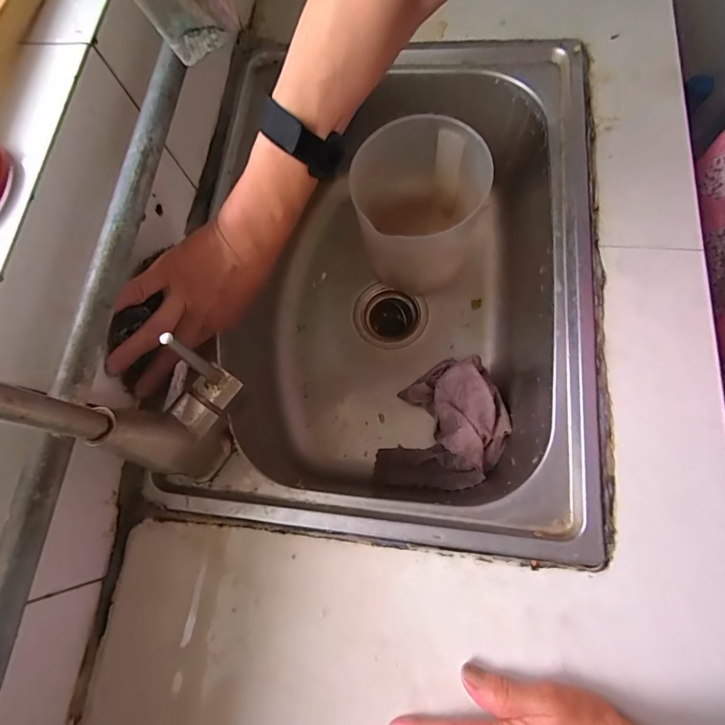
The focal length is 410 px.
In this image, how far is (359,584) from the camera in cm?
34.0

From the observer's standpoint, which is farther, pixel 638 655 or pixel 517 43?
pixel 517 43

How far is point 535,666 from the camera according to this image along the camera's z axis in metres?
0.311

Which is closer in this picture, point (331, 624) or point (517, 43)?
point (331, 624)

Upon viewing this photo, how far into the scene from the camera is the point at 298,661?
329mm

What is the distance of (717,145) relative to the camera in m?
0.473

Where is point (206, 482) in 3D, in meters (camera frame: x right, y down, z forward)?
(-0.147, 0.113, 0.381)

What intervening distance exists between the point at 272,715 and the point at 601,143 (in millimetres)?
625

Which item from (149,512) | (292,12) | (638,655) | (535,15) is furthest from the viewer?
(292,12)

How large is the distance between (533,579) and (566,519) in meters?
0.056

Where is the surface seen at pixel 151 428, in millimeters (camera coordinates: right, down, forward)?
(-147, 46, 284)

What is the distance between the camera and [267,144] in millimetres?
298

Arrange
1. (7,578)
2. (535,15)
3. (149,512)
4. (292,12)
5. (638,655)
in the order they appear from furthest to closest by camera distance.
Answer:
(292,12), (535,15), (149,512), (638,655), (7,578)

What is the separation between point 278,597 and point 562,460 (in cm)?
26.8

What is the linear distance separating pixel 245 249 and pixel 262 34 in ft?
1.257

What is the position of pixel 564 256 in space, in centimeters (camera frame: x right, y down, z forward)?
(20.0, -10.6, 40.2)

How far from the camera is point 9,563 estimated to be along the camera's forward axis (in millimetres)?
223

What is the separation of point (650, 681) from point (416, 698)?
175 mm

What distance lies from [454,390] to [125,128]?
425mm

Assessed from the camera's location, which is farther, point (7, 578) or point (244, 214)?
point (244, 214)

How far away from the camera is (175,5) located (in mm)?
127

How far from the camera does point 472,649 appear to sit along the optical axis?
32.0 cm

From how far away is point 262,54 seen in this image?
1.684 feet
